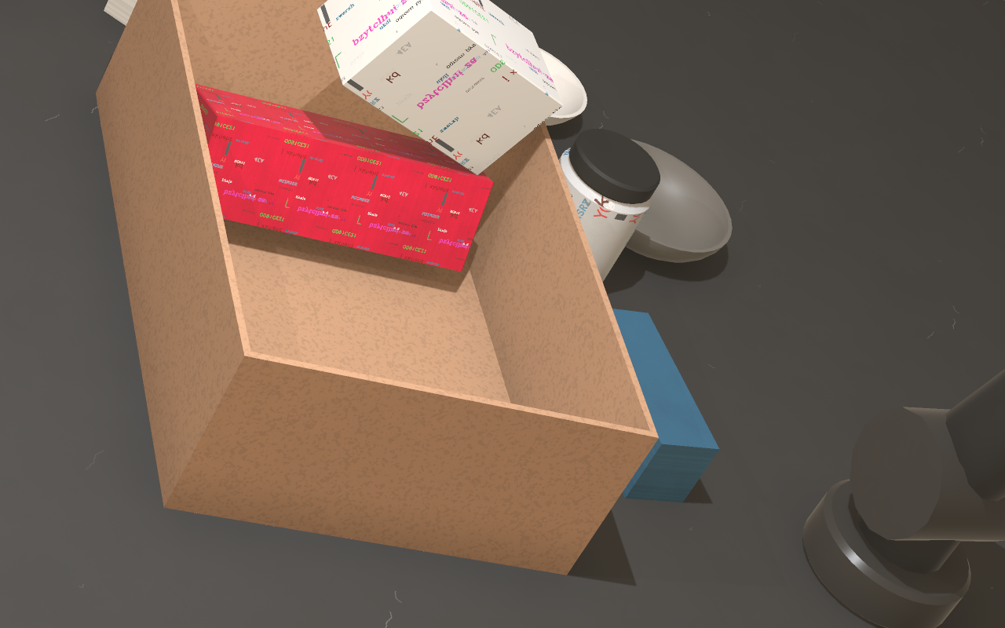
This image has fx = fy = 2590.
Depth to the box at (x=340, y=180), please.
1.65m
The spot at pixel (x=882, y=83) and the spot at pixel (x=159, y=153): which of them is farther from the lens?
the spot at pixel (x=882, y=83)
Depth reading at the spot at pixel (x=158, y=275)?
1.54m
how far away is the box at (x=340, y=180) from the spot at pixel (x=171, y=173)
0.14m
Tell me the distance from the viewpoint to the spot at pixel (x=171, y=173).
1.55m
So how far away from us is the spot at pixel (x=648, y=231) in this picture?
1.90m
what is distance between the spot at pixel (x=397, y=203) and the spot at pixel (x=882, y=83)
0.72m
